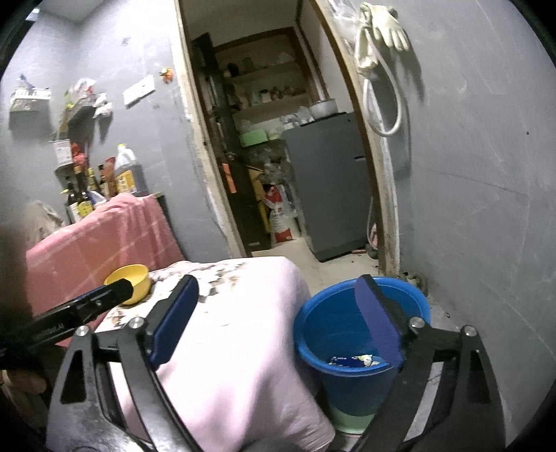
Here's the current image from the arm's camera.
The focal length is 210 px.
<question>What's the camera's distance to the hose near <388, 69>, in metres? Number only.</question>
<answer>0.535</answer>
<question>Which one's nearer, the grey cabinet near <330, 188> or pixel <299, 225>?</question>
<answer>grey cabinet near <330, 188></answer>
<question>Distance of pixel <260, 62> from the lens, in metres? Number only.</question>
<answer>1.730</answer>
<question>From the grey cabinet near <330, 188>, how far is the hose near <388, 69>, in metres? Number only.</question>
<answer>0.751</answer>
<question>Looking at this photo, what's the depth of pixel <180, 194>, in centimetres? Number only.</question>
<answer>84.6</answer>
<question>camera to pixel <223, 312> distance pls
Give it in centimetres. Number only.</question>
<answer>34.4</answer>
